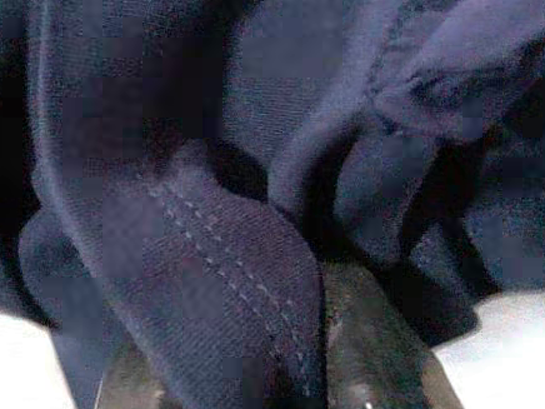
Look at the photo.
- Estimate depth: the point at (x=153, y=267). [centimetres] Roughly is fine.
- Around 7cm
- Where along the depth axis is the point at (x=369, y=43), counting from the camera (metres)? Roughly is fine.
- Around 0.08m
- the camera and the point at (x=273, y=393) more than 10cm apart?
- No
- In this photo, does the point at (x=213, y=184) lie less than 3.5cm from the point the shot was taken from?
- No
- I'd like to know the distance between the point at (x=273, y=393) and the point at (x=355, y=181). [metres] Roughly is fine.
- Around 0.04m
